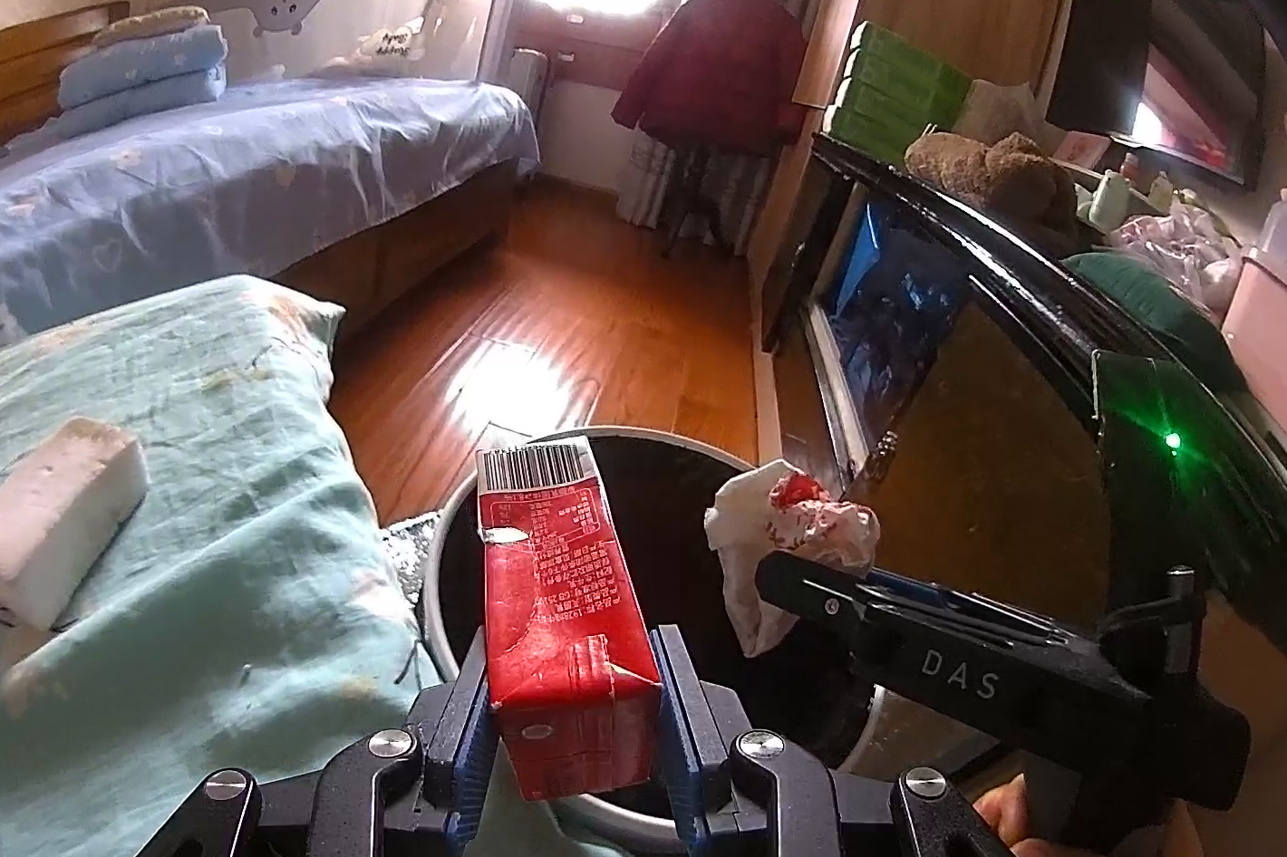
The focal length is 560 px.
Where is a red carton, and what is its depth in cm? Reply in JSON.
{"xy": [572, 666], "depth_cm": 9.7}
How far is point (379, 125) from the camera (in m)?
0.803
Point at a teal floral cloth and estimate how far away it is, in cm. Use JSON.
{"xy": [245, 621], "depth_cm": 14.7}
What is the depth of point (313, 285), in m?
0.805
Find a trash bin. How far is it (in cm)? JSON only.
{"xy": [662, 478], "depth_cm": 30.0}
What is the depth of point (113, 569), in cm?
14.7
